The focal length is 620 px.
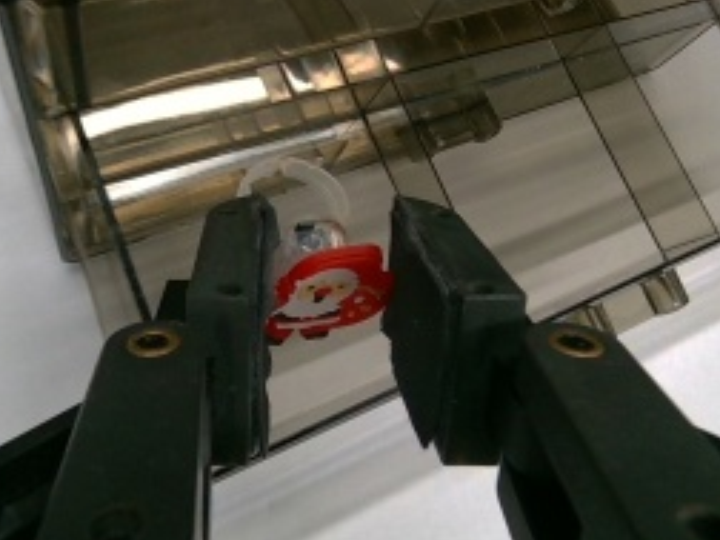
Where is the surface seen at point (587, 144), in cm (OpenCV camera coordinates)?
(8.2, -4.6, 23.5)

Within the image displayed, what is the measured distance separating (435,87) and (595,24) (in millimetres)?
51

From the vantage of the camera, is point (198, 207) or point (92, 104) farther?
point (198, 207)

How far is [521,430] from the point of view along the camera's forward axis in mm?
80

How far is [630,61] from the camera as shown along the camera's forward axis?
231 mm

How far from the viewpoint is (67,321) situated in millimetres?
156

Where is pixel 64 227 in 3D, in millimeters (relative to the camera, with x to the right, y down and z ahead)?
(-74, -11, 147)

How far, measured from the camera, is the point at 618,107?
24.7 cm

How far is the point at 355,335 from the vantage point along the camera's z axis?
179 mm

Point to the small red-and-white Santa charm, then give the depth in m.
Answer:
[330,292], 0.105 m

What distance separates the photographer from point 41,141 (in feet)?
0.33

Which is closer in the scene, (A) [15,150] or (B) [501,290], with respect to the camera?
(B) [501,290]

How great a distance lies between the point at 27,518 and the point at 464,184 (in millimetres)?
171

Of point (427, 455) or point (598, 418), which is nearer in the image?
point (598, 418)

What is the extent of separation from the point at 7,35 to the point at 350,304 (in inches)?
2.63

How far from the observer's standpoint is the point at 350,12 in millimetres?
113

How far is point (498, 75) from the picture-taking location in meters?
0.18

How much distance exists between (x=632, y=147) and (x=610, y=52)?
47 mm
